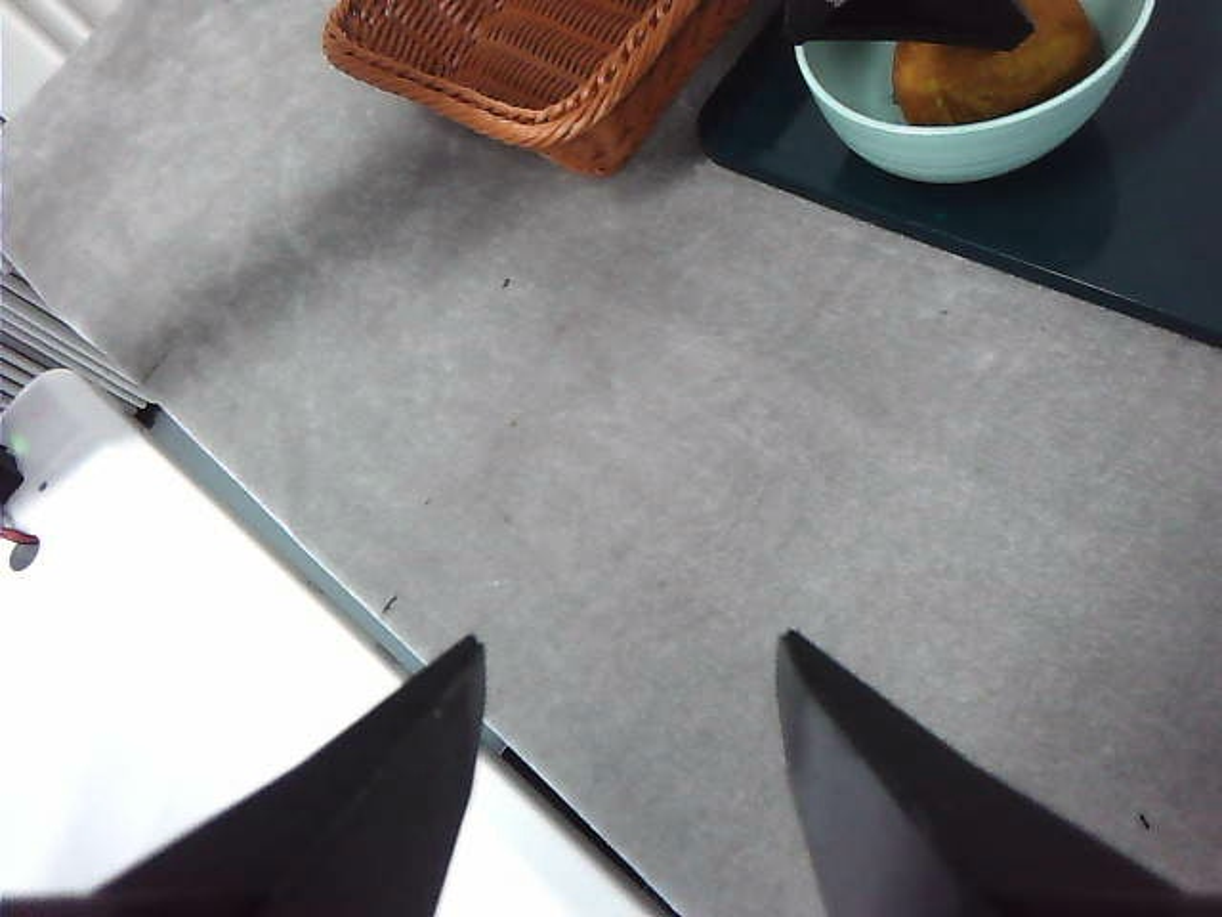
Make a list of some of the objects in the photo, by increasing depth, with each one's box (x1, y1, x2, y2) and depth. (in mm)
1. dark tray: [701, 0, 1222, 344]; 314 mm
2. light green bowl: [796, 0, 1155, 183]; 349 mm
3. brown wicker basket: [323, 0, 750, 176]; 438 mm

